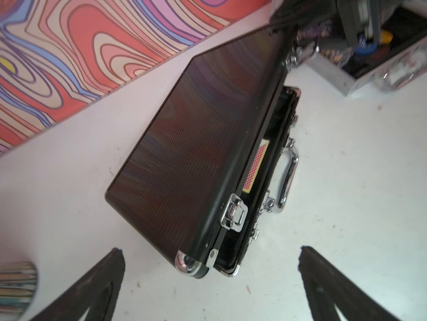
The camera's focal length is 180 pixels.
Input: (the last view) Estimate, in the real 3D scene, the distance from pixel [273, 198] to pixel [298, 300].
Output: 4.8 inches
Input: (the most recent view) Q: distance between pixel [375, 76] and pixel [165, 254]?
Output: 16.9 inches
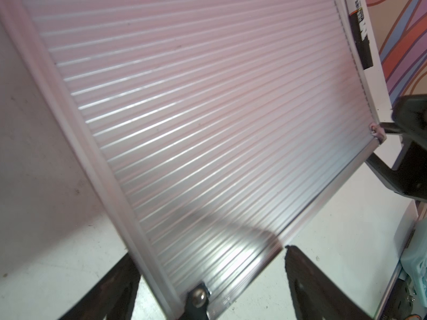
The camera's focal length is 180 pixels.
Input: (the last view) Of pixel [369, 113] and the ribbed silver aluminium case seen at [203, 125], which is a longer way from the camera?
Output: Pixel [369, 113]
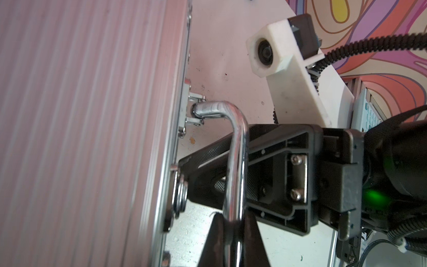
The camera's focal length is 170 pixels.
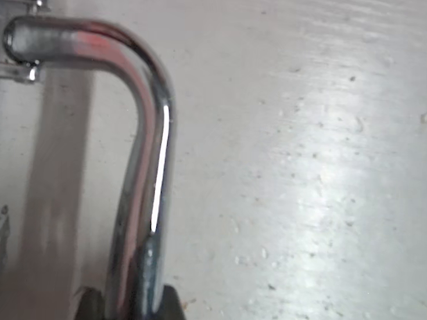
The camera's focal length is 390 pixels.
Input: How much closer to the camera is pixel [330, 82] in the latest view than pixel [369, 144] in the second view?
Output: 1.1 inches
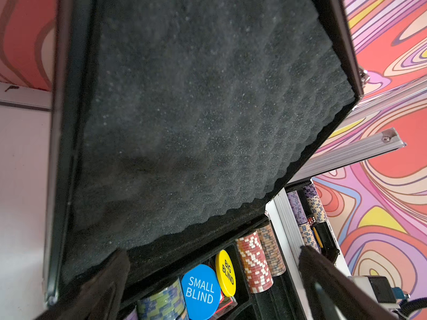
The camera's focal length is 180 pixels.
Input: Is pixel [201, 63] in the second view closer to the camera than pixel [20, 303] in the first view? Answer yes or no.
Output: Yes
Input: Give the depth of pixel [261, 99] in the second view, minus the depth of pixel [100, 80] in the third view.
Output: 1.4 inches
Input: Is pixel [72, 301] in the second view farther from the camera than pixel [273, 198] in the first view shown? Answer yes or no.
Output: No
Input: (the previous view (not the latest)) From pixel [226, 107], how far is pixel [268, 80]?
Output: 0.5 inches
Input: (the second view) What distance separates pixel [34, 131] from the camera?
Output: 4.2 inches
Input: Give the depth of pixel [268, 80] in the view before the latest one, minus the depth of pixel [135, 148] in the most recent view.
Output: 1.3 inches
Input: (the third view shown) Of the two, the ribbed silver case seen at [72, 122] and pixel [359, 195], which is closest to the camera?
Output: The ribbed silver case seen at [72, 122]
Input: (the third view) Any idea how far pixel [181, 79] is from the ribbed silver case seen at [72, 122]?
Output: 1.7 inches
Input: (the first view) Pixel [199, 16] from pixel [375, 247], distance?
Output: 22.2 inches
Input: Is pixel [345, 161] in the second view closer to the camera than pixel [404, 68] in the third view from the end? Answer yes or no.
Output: Yes
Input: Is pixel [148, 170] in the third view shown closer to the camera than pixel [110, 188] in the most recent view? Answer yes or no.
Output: Yes
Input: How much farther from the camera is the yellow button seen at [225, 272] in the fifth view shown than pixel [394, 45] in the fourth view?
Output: 4.1 inches
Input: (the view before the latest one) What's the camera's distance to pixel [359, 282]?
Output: 5.3 inches
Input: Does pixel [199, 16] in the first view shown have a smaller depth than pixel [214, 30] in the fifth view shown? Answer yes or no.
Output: No
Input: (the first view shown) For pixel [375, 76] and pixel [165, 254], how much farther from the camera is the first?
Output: 6.8 inches
